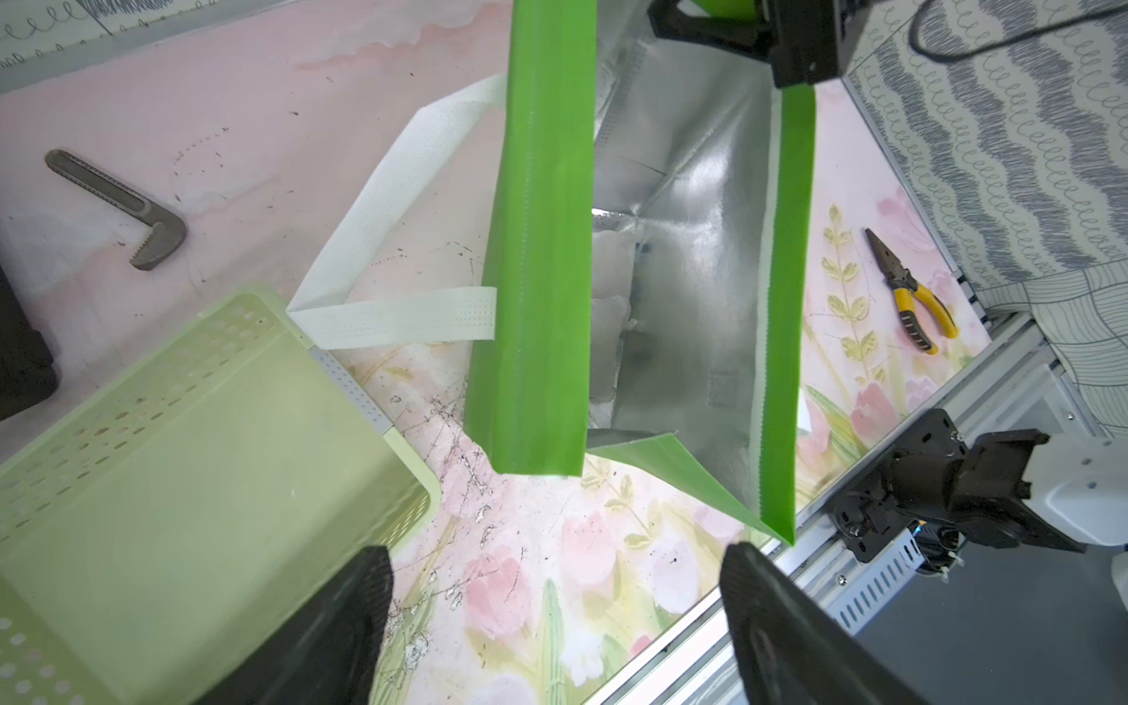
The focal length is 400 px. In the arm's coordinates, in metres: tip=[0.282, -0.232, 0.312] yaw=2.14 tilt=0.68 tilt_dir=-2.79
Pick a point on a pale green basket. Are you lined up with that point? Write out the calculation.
Pale green basket: at (194, 500)
Spot straight below the gripper: (505, 462)
Offset right in the picture ≈ -0.260 m
Offset up in the picture ≈ -0.025 m
Picture right, in the arm's axes = (cos(yaw), sin(yaw)) = (cos(2.14), sin(2.14)) = (-0.539, 0.842)
Picture up, in the arm's axes = (-sin(yaw), cos(yaw)) = (-0.842, -0.539)
Move = offset right × picture right + offset up × picture up = -0.260 × (-0.539, 0.842) + (-0.025) × (-0.842, -0.539) = (0.161, -0.205) m
New position = tip + move = (0.282, -0.232) + (0.161, -0.205) = (0.443, -0.437) m
Distance to move = √(0.161² + (-0.205)²) = 0.261 m
Lined up (within 0.02 m)? 0.261 ≥ 0.02, so no
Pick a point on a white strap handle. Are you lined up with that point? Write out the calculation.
White strap handle: at (452, 314)
Spot straight below the gripper: (505, 462)
Offset right in the picture ≈ -0.035 m
Offset up in the picture ≈ 0.081 m
Picture right, in the arm's axes = (cos(yaw), sin(yaw)) = (cos(2.14), sin(2.14)) = (-0.539, 0.842)
Picture up, in the arm's axes = (-sin(yaw), cos(yaw)) = (-0.842, -0.539)
Move = offset right × picture right + offset up × picture up = -0.035 × (-0.539, 0.842) + 0.081 × (-0.842, -0.539) = (-0.049, -0.073) m
New position = tip + move = (0.282, -0.232) + (-0.049, -0.073) = (0.233, -0.305) m
Distance to move = √((-0.049)² + (-0.073)²) = 0.088 m
Lined up (within 0.02 m)? 0.088 ≥ 0.02, so no
